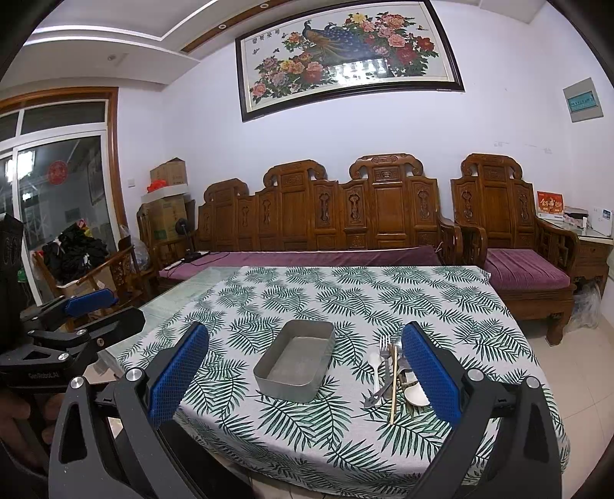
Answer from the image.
Which is the more faraway one, the wooden chair at (x=115, y=269) or the green leaf-print cloth at (x=384, y=299)?
Answer: Between the green leaf-print cloth at (x=384, y=299) and the wooden chair at (x=115, y=269), the one that lies farther from the camera is the wooden chair.
I want to know how far the empty grey metal tin at (x=296, y=361) is from the camera.
Answer: The depth of the empty grey metal tin at (x=296, y=361) is 500 millimetres.
Need to know if point (x=455, y=199) is further from the camera than point (x=227, y=128). Answer yes or no.
Answer: no
Pick the farther one: point (x=425, y=417) or point (x=301, y=167).
Answer: Of point (x=425, y=417) and point (x=301, y=167), the one farther from the camera is point (x=301, y=167).
